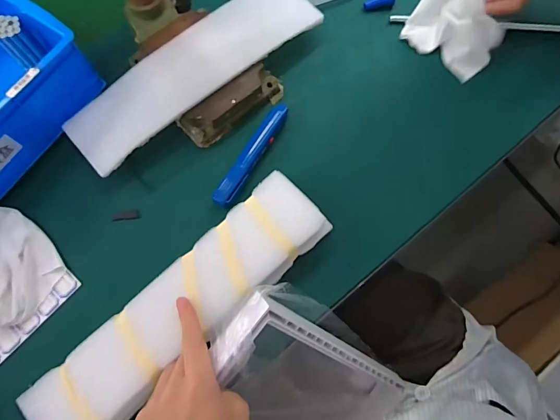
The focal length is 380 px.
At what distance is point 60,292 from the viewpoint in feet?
1.36

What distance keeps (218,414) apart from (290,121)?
0.32 meters

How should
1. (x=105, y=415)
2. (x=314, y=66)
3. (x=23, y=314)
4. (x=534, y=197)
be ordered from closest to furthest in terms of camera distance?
(x=105, y=415) → (x=23, y=314) → (x=314, y=66) → (x=534, y=197)

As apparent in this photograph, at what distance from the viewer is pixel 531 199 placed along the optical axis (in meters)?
1.12

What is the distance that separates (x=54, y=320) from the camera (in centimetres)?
40.8

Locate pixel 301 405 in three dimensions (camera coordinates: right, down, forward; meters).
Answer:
(0.024, 0.223, 0.433)

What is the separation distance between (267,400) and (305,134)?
0.30m

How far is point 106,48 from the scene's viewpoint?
842mm

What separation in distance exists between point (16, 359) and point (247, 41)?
42.8 cm

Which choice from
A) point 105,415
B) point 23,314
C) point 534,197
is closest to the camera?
point 105,415

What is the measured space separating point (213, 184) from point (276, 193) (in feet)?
0.31

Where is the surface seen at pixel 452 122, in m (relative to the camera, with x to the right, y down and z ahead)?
(0.211, -0.108, 0.466)

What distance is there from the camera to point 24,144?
42.7cm

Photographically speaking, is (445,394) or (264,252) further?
(445,394)

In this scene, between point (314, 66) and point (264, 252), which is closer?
point (264, 252)

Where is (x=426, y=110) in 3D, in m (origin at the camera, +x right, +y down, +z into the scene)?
(0.181, -0.123, 0.468)

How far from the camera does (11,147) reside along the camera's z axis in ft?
1.36

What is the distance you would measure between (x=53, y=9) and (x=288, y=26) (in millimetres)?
600

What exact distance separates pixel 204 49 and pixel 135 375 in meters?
0.34

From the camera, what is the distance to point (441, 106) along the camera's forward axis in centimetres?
47.0

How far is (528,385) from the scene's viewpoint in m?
0.52

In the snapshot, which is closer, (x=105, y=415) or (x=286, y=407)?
(x=105, y=415)

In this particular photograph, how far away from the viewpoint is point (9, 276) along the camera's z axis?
408mm
